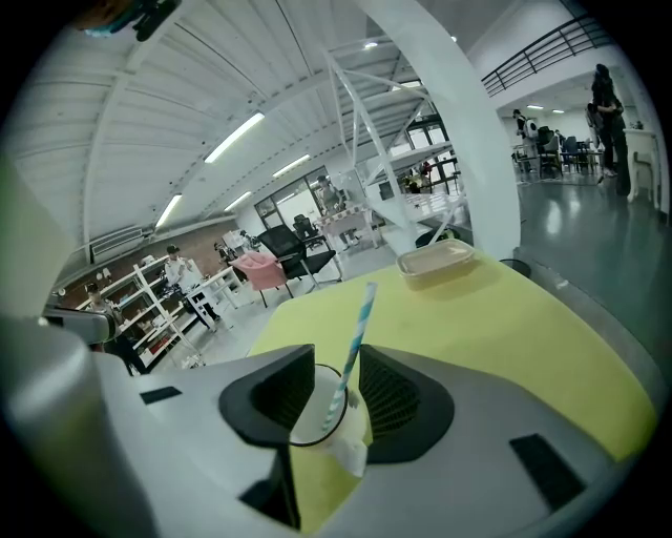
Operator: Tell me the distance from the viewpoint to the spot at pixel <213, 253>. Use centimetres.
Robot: 478.8 centimetres
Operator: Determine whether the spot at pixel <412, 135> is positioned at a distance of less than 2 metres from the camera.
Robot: no
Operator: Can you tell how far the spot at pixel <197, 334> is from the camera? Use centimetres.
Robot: 245.9 centimetres
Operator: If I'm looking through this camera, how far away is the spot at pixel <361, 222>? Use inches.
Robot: 101.3 inches
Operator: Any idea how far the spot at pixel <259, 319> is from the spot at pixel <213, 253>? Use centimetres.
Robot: 442.2 centimetres
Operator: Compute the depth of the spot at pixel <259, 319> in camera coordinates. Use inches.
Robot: 79.8 inches
